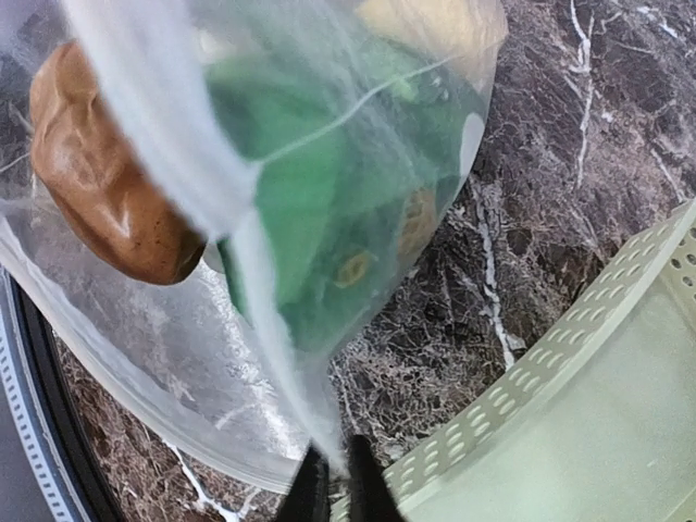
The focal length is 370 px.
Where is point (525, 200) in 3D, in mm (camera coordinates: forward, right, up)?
(204, 113, 37)

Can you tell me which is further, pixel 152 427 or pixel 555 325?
pixel 152 427

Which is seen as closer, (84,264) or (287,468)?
(287,468)

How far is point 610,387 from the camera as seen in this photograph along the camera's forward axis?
0.578ft

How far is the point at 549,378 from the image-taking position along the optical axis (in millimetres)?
120

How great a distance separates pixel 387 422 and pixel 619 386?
5.82 inches

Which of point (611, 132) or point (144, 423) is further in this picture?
point (144, 423)

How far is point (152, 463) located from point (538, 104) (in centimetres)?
37.9

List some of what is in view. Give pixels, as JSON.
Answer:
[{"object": "whitish zipper", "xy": [262, 281]}, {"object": "green cabbage", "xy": [309, 207]}]

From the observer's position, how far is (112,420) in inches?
9.63

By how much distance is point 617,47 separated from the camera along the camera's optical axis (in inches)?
7.79

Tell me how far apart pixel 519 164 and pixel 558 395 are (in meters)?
0.141

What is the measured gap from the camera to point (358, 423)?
0.685ft

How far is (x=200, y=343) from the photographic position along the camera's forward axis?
0.768 feet

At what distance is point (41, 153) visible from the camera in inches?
3.46

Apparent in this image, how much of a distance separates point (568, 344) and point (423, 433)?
101 millimetres

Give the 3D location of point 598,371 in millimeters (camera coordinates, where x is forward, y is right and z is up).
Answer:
(180, 156, -66)

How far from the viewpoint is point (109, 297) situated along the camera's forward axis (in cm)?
24.5
